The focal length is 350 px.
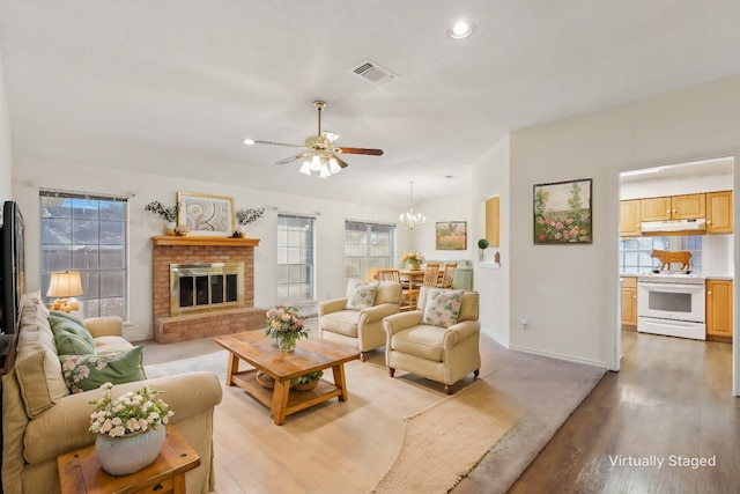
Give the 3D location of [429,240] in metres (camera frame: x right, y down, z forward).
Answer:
(1.54, -0.18, 9.12)

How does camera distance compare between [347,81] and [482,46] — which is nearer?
[482,46]

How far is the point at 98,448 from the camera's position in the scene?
137 centimetres

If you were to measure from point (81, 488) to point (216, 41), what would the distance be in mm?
2580

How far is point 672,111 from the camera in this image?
135 inches

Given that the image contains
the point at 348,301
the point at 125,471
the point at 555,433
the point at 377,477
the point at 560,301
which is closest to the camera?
the point at 125,471

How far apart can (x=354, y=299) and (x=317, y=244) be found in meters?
2.71

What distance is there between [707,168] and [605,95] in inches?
109

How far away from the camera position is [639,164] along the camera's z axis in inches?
142

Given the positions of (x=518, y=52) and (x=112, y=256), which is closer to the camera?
(x=518, y=52)

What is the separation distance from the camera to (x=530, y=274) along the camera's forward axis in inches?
172

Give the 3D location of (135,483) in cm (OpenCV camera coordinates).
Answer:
(-87, 88, 131)

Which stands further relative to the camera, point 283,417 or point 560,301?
point 560,301

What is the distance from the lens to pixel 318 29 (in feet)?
7.68

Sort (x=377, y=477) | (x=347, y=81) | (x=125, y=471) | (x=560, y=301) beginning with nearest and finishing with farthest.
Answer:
(x=125, y=471), (x=377, y=477), (x=347, y=81), (x=560, y=301)

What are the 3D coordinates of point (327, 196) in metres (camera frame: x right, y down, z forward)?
(-0.87, -1.05, 7.29)

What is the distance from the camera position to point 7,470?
1.40m

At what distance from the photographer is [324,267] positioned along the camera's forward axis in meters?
7.33

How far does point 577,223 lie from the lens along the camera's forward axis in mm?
3996

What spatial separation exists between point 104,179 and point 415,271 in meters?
5.42

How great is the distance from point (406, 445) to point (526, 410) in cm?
114

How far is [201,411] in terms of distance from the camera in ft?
6.15

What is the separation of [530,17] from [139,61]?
281 centimetres
